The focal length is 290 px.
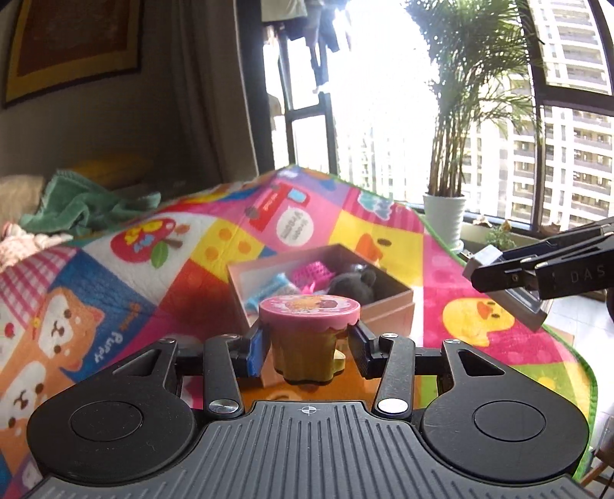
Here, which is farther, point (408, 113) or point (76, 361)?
point (408, 113)

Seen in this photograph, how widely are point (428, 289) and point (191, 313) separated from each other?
15.31 inches

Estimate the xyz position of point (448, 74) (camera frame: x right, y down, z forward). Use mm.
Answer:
(896, -1152, 1412)

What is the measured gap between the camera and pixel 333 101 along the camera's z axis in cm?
258.9

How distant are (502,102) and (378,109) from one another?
1188 millimetres

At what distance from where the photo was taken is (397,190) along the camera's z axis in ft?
8.25

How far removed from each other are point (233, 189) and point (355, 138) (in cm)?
224.1

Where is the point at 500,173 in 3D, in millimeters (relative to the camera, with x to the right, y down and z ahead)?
(1369, -575, 1656)

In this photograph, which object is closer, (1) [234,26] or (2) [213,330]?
(2) [213,330]

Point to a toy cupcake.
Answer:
(309, 338)

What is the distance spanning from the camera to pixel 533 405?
0.05m

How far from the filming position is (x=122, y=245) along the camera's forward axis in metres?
0.42

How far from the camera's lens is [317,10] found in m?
1.48

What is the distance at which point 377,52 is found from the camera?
1.91 metres

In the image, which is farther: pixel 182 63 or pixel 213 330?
pixel 182 63

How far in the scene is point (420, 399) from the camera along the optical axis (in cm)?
24.8

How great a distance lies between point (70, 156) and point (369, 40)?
2226 mm

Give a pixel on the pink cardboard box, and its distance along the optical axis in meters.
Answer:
[388,307], 0.317 meters

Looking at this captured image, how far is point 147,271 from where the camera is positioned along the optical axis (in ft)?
1.36
